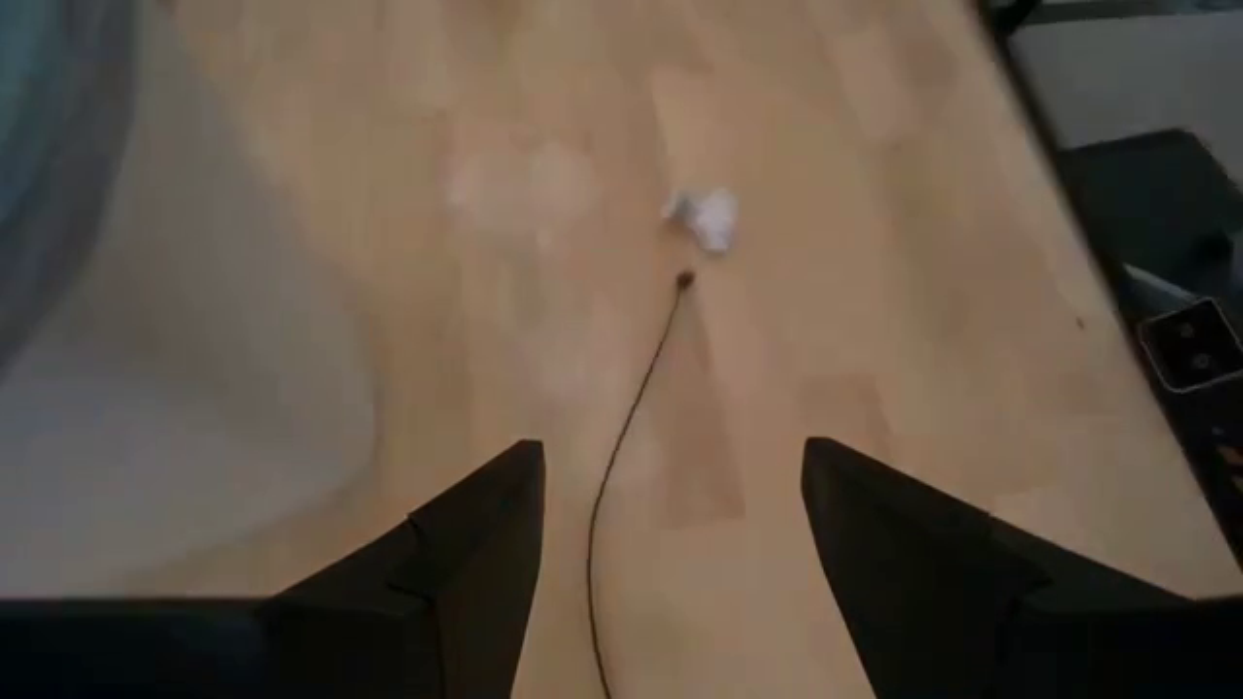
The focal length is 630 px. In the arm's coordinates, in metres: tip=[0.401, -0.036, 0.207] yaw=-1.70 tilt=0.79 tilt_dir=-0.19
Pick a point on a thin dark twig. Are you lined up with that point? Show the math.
Thin dark twig: at (632, 418)
Spot straight below the gripper: (626, 580)
Gap right in the image ≈ 0.003 m
Gap up in the image ≈ 0.078 m
Image right, in the arm's axes = (cos(yaw), sin(yaw)) = (cos(-1.70), sin(-1.70)) = (-0.129, -0.992)
Image up, in the arm's axes = (-sin(yaw), cos(yaw)) = (0.992, -0.129)
Move = gap right · image right + gap up · image up = 0.003 · (-0.129, -0.992) + 0.078 · (0.992, -0.129) = (0.077, -0.013) m
Goal = tip + move = (0.401, -0.036) + (0.077, -0.013) = (0.478, -0.049) m
Distance to move = √(0.077² + (-0.013)²) = 0.078 m
Lined up (within 0.02 m)? 0.078 ≥ 0.02, so no
